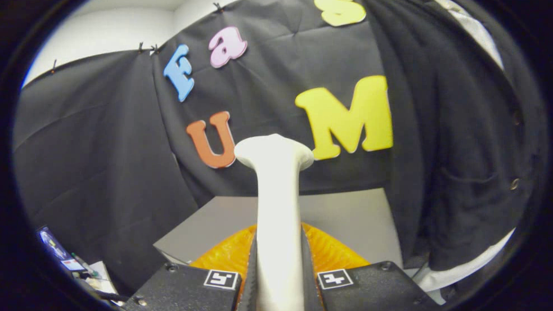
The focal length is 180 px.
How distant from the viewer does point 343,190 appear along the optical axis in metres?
0.715

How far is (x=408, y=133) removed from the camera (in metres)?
0.192

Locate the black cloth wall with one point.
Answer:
[103,160]

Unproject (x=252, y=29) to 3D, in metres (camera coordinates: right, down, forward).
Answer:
(-0.106, -0.592, 0.562)

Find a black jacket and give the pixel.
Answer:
[458, 132]

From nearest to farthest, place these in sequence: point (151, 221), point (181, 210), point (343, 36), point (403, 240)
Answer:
1. point (403, 240)
2. point (343, 36)
3. point (151, 221)
4. point (181, 210)

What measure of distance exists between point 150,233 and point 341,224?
0.911 m

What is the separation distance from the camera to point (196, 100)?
749mm

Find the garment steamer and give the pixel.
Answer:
(277, 216)

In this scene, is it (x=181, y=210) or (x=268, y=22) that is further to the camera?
(x=181, y=210)

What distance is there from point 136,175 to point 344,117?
97.8 cm

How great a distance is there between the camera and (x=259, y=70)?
2.049 feet

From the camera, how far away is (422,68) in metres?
0.138

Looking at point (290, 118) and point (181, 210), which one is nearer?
point (290, 118)

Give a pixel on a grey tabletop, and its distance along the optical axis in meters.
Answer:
(351, 216), 0.315 meters

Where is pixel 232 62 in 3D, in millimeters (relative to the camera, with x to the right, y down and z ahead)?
(-187, -437, 639)

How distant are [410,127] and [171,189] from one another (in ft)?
3.484

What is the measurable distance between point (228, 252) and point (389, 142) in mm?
685

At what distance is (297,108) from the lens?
64.0cm

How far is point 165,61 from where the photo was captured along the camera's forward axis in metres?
0.736

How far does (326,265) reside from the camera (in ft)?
0.260
